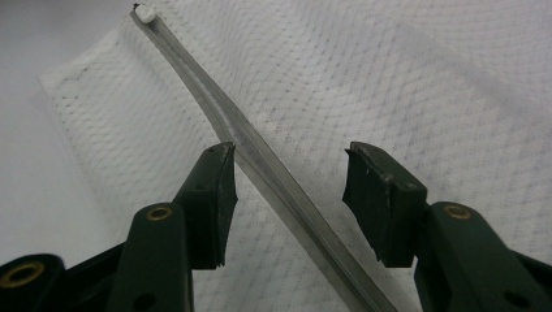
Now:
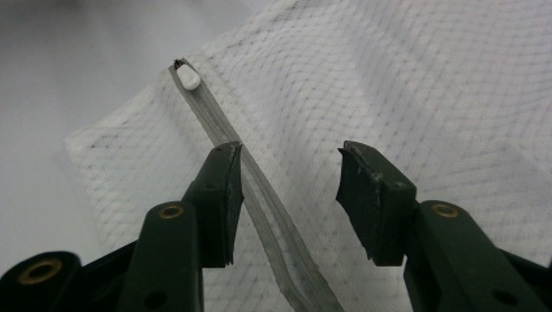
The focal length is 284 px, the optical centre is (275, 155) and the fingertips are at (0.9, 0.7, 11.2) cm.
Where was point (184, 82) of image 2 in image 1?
[141, 15]
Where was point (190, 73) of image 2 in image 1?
[146, 8]
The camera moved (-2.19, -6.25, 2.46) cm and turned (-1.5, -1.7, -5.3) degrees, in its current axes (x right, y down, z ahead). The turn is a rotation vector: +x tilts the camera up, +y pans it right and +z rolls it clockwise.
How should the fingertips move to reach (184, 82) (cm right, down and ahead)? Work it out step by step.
Same point in image 1: (141, 15)
Lens distortion: small
Corrected for the turn = (141, 15) rotated by (1.5, 1.7, 5.3) degrees = (163, -4)
Disparity in y = -4 − 82 = -86 px
Pixels from centre = -4 − 155 = -159 px
Depth = (focal length × move down − pixels from centre × move ahead) ÷ disparity = (284 × (-6.25) − (-159) × 2.46) ÷ (-86) = (-1775 − (-391.14)) ÷ (-86) = -1383.86 ÷ (-86) = 16.1 cm
Right of the camera = (x − centre x) × depth ÷ focal length = (184 − 275) × 16.1 ÷ 284 = -5.2 cm
Down from the camera = (y − centre y) × depth ÷ focal length = (82 − 155) × 16.1 ÷ 284 = -4.1 cm
Offset = (right, down, depth) − fingertips = (-5.2, -4.1, 16.1) − (0.9, 0.7, 11.2) = (-6.1, -4.8, 4.9) cm
Between the fingers? no
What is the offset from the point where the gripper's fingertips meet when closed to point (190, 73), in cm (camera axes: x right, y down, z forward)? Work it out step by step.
Same point in image 1: (146, 8)
Lens distortion: small
Corrected for the turn = (146, 8) rotated by (1.5, 1.7, 5.3) degrees = (169, -11)
Disparity in y = -11 − 73 = -84 px
Pixels from centre = -11 − 155 = -166 px
Depth = (focal length × move down − pixels from centre × move ahead) ÷ disparity = (284 × (-6.25) − (-166) × 2.46) ÷ (-84) = (-1775 − (-408.36)) ÷ (-84) = -1366.64 ÷ (-84) = 16.3 cm
Right of the camera = (x − centre x) × depth ÷ focal length = (190 − 275) × 16.3 ÷ 284 = -4.9 cm
Down from the camera = (y − centre y) × depth ÷ focal length = (73 − 155) × 16.3 ÷ 284 = -4.7 cm
Offset = (right, down, depth) − fingertips = (-4.9, -4.7, 16.3) − (0.9, 0.7, 11.2) = (-5.8, -5.4, 5.1) cm
Between the fingers? no
